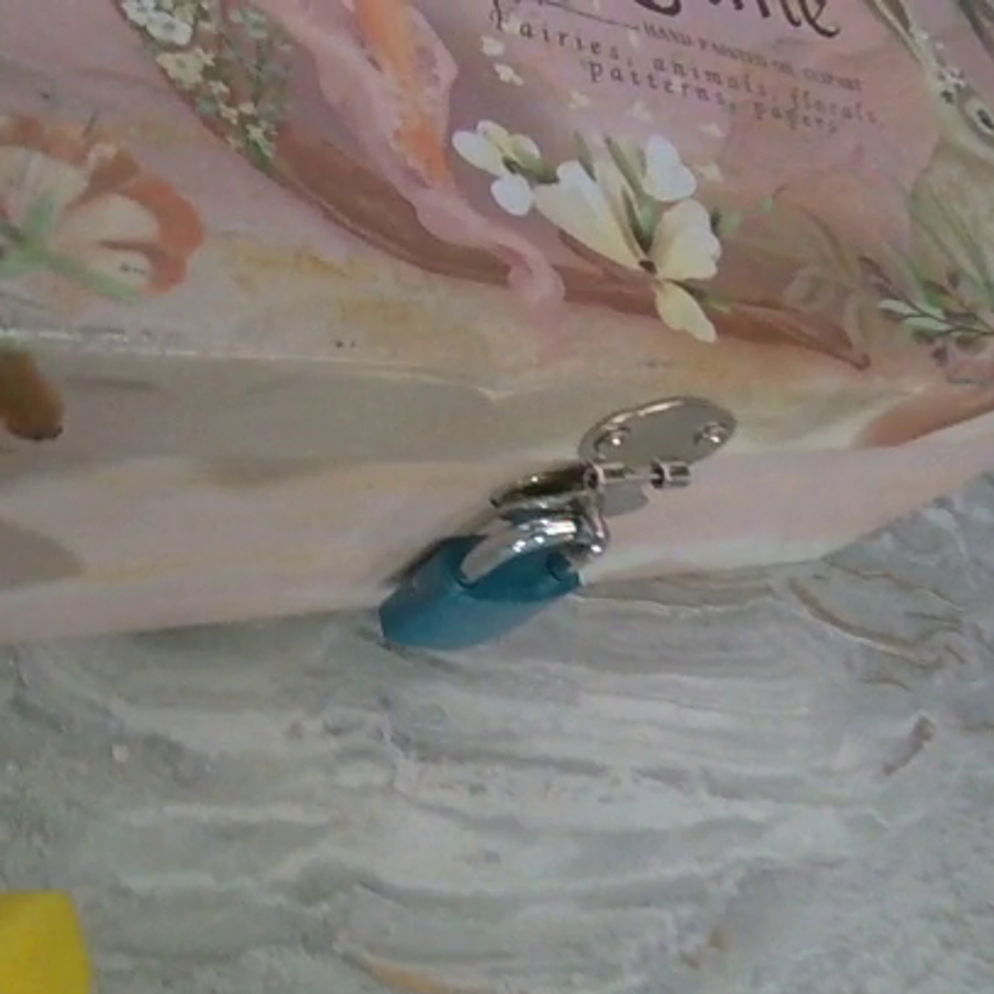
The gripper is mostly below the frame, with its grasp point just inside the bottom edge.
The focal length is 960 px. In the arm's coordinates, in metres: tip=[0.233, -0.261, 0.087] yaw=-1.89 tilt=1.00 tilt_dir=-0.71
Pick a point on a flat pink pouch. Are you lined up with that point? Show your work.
Flat pink pouch: pixel (235, 294)
Going straight down, the gripper lands at: (321, 982)
Offset right in the image ~ -0.040 m
Offset up in the image ~ 0.052 m
Image right, in the arm's axes = (cos(yaw), sin(yaw)) = (cos(-1.89), sin(-1.89)) = (-0.314, -0.949)
Image up, in the arm's axes = (-sin(yaw), cos(yaw)) = (0.949, -0.314)
Move = offset right * image right + offset up * image up = -0.040 * (-0.314, -0.949) + 0.052 * (0.949, -0.314) = (0.062, 0.022) m
New position = tip + move = (0.233, -0.261) + (0.062, 0.022) = (0.295, -0.239) m
Length of the move = sqrt(0.062**2 + 0.022**2) = 0.066 m
Lined up (within 0.02 m)? 0.066 >= 0.02, so no
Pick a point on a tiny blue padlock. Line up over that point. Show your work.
Tiny blue padlock: pixel (475, 594)
Going straight down, the gripper lands at: (321, 982)
Offset right in the image ~ 0.006 m
Offset up in the image ~ 0.052 m
Image right, in the arm's axes = (cos(yaw), sin(yaw)) = (cos(-1.89), sin(-1.89)) = (-0.314, -0.949)
Image up, in the arm's axes = (-sin(yaw), cos(yaw)) = (0.949, -0.314)
Move = offset right * image right + offset up * image up = 0.006 * (-0.314, -0.949) + 0.052 * (0.949, -0.314) = (0.047, -0.022) m
New position = tip + move = (0.233, -0.261) + (0.047, -0.022) = (0.280, -0.283) m
Length of the move = sqrt(0.047**2 + (-0.022)**2) = 0.052 m
Lined up already (within 0.02 m)? 0.052 >= 0.02, so no
